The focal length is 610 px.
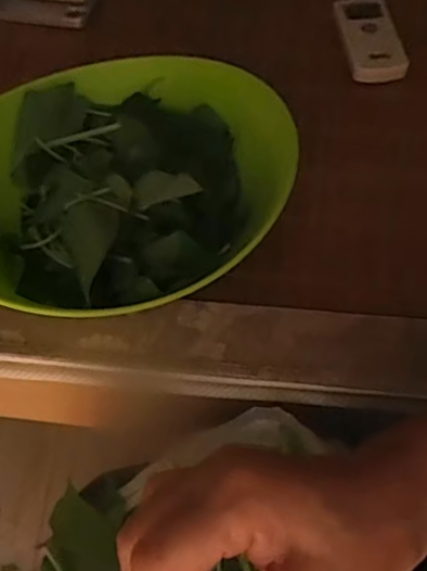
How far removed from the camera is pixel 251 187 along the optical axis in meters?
0.504

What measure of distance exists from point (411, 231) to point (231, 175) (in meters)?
0.181

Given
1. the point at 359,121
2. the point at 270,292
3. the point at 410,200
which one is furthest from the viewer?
the point at 359,121

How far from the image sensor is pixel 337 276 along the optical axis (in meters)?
0.527

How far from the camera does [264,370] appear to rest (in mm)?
470

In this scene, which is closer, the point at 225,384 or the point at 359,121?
the point at 225,384

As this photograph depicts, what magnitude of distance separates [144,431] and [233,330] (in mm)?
199

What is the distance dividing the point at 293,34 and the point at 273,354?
39.3cm

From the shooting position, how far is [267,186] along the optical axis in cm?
50.8

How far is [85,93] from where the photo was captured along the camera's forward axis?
0.566 meters

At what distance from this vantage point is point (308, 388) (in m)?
0.469

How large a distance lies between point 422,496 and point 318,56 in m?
0.566

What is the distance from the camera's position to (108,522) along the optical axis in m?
0.413

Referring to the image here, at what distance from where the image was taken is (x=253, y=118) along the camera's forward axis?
20.97 inches

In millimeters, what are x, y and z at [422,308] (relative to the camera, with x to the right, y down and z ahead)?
(168, 22, 502)

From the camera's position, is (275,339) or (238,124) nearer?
(275,339)

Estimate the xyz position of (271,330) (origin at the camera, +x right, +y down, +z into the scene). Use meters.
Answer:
(0.047, 0.039, 0.493)

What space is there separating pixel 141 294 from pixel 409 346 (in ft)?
0.705

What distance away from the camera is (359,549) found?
0.210 meters

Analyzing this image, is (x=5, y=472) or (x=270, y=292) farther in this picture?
(x=5, y=472)

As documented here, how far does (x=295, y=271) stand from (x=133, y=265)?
0.154 metres

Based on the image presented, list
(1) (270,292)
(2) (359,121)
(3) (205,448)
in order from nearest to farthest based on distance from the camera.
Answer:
(3) (205,448) < (1) (270,292) < (2) (359,121)

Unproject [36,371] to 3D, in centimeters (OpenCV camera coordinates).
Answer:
(-15.0, 7.5, 50.3)
